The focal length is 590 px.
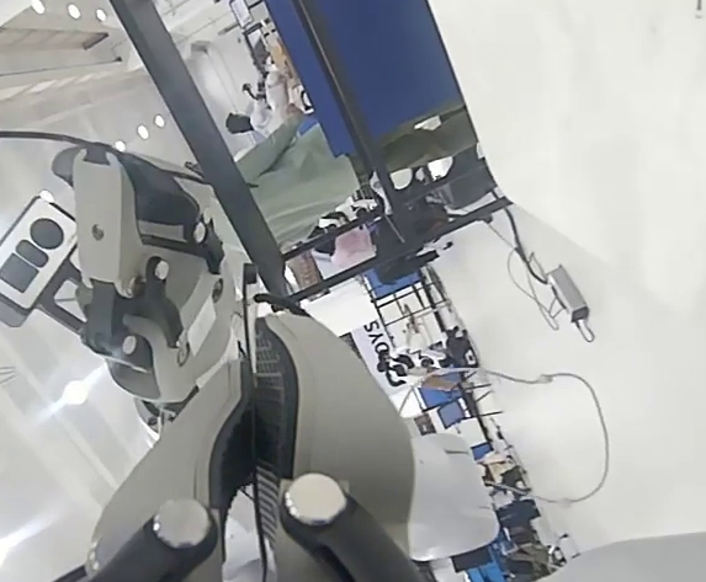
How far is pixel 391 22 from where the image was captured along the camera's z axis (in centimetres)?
171.1

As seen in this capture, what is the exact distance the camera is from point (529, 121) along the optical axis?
22.60 inches

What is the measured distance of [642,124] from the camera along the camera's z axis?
0.39 metres

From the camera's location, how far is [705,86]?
0.32 meters

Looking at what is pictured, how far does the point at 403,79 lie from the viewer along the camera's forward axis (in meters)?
1.80

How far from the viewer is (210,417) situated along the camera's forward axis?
0.11 m

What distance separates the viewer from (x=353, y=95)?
4.411 ft

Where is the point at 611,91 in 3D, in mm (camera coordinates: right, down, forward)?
(160, -122, 411)

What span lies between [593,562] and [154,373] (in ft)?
1.50

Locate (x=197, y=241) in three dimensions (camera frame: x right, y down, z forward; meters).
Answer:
(-0.061, -0.022, 0.245)

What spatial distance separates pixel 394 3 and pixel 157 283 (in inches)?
65.01

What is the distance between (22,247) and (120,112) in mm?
7405

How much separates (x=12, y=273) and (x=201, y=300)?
4.49 inches

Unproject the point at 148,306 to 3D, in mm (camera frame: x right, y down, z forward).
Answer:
(-75, 5, 222)

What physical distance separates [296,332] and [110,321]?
0.13m

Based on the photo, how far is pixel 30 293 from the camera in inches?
11.31

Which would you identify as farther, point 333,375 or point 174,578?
point 333,375

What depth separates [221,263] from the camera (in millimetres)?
264

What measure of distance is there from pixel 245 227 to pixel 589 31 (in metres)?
1.14
